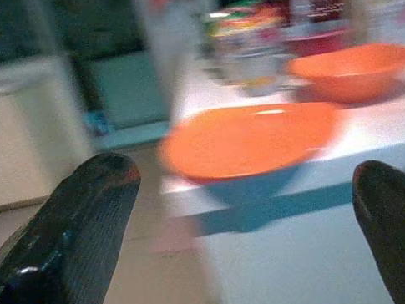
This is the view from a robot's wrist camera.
[request] Checking: how far is the plate at x=249, y=142 from the spot at pixel x=359, y=186? Answer in cm. Tell me briefly.
[reply] I get 34 cm.
[request] How do the spot at pixel x=94, y=224 and the plate at x=249, y=142 compare, which is closer to the camera? Tell me briefly.
[reply] The spot at pixel x=94, y=224, by the look of it.
[request] Work out how far the spot at pixel x=246, y=290 is from the camera's viewpoint. Answer in cm. Tell me briefly.
[reply] It's about 46 cm away.
[request] Can you tell how far the spot at pixel x=206, y=220 is from the camera? Answer in cm. Tell me briefly.
[reply] The camera is 41 cm from the spot at pixel x=206, y=220.
[request] Depth reading at the spot at pixel x=251, y=201? Answer in cm. Tell me briefly.
[reply] 38 cm from the camera.
[request] Distance from camera: which is greater, the spot at pixel x=404, y=303 or the spot at pixel x=201, y=92? Tell me briefly.
[reply] The farther one is the spot at pixel x=201, y=92.
[request] How much distance separates the camera from the spot at pixel x=359, y=186? Answer in cm. Tell me briefly.
[reply] Roughly 10 cm from the viewpoint.
